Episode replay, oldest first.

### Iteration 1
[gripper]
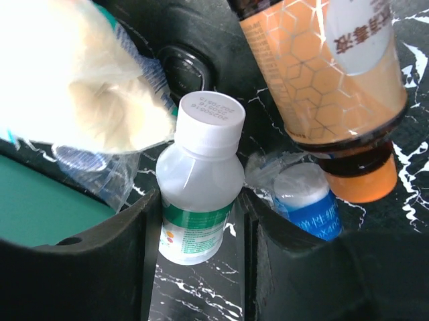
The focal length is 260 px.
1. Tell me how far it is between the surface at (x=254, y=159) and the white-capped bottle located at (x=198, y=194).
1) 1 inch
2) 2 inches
2

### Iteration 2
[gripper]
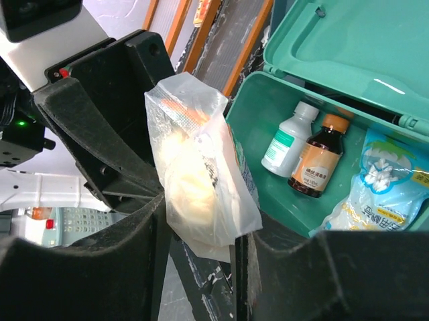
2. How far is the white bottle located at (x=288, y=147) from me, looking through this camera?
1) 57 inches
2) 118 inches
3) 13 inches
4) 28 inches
3
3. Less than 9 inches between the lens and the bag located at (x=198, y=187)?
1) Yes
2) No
1
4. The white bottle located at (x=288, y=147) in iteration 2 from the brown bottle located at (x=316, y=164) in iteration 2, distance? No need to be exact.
2 inches
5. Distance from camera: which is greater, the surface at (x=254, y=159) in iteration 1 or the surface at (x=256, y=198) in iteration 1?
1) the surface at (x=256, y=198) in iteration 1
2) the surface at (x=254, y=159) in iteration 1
2
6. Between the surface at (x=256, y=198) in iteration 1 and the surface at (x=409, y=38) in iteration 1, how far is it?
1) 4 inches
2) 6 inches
1
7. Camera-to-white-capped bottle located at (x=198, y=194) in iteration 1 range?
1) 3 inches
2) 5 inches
2
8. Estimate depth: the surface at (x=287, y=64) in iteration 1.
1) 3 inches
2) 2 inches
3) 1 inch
1
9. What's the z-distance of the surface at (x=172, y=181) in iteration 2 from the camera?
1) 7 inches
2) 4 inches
2
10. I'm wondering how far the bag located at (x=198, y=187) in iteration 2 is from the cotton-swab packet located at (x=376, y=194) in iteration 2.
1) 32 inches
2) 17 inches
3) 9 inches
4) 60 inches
3
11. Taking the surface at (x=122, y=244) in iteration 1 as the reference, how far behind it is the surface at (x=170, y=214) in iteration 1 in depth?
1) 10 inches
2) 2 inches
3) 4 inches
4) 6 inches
2
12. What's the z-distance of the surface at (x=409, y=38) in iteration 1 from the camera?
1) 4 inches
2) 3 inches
1
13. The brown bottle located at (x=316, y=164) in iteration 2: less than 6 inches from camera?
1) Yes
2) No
2
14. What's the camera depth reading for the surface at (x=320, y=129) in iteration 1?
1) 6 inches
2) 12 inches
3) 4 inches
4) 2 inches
3
